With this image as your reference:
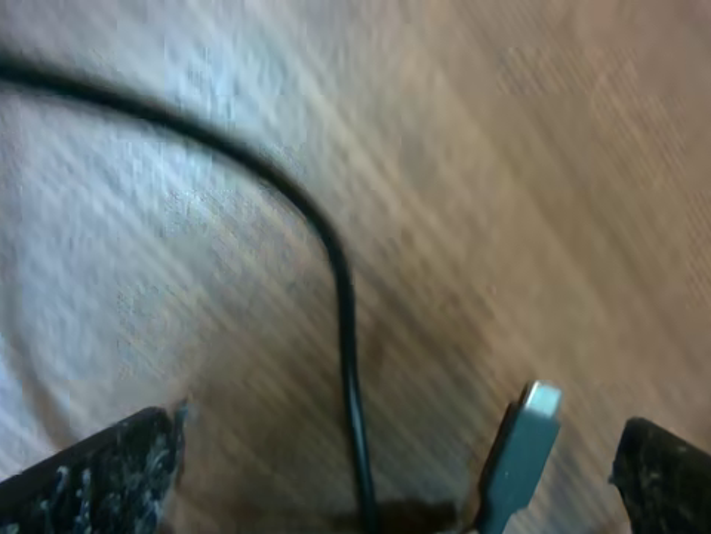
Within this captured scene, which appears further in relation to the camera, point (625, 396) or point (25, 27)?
point (625, 396)

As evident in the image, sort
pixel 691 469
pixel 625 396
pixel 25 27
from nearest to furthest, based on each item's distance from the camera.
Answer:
pixel 691 469 → pixel 25 27 → pixel 625 396

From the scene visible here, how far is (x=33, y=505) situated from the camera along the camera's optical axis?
65 millimetres

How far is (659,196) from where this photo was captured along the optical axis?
12.7cm

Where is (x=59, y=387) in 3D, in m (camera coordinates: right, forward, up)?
(-0.061, 0.106, -0.025)

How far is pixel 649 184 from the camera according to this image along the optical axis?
0.127 meters

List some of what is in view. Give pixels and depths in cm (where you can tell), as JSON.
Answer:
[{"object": "black wire", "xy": [347, 356]}, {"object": "grey plug", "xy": [529, 430], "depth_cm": 11.7}]

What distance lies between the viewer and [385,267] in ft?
0.380

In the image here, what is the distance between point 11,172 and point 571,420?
0.142 metres

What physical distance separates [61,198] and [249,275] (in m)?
0.041

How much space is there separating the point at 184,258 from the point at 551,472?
0.351 feet

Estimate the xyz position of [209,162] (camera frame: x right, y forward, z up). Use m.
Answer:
(-0.032, 0.109, 0.023)

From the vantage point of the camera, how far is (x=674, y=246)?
0.128 m

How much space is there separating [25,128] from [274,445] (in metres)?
0.085

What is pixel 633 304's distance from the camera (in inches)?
4.98

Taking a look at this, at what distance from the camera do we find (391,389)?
0.116m

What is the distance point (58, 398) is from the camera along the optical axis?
0.106 m

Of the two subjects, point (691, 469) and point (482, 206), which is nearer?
point (691, 469)
